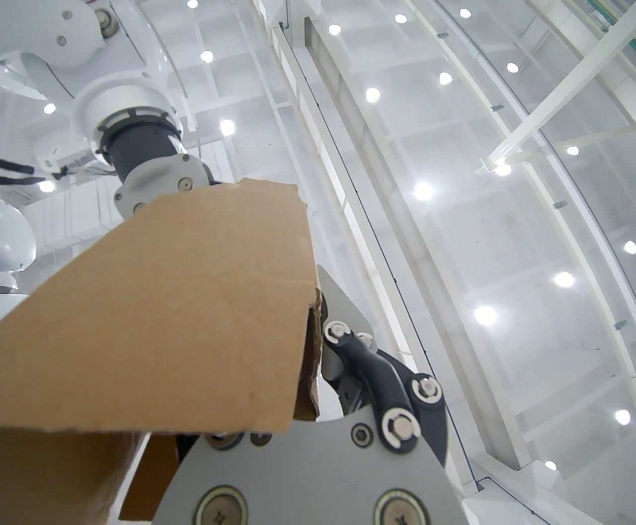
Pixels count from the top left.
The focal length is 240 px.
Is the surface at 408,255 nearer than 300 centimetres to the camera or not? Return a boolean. False
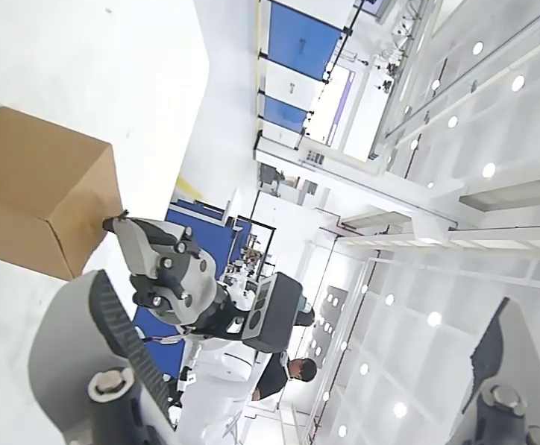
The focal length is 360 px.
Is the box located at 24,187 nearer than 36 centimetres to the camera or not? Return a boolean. True
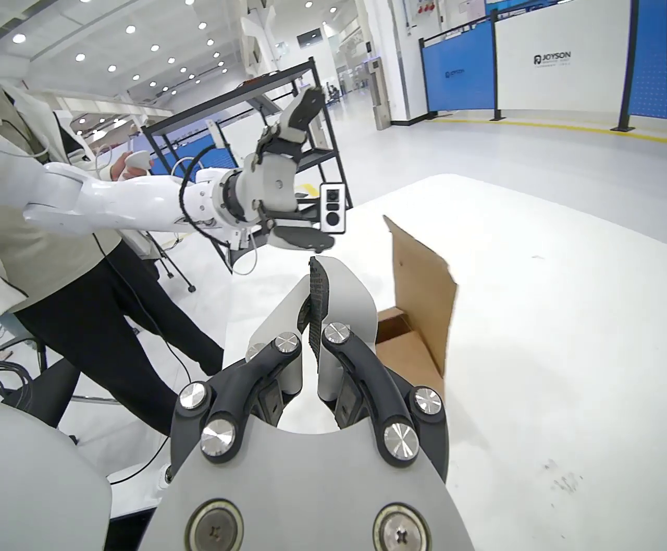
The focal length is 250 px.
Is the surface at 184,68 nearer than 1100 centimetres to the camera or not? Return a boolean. True
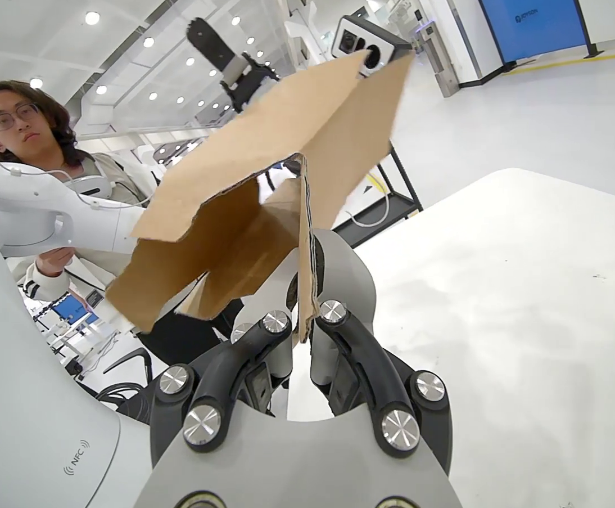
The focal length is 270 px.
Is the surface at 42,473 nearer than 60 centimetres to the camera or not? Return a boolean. True
